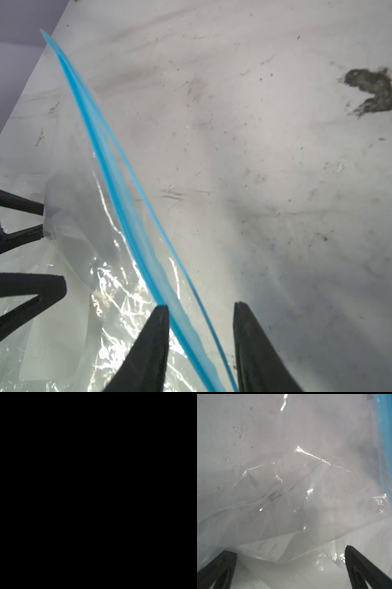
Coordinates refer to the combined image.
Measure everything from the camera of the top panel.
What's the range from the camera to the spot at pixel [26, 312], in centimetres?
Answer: roughly 14.7 centimetres
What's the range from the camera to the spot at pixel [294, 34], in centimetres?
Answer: roughly 14.8 centimetres
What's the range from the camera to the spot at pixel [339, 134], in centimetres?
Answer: roughly 12.1 centimetres
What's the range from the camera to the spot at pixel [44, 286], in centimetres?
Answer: roughly 14.9 centimetres
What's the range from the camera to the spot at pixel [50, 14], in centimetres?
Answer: roughly 41.3 centimetres
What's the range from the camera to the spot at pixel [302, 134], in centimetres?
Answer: roughly 13.1 centimetres
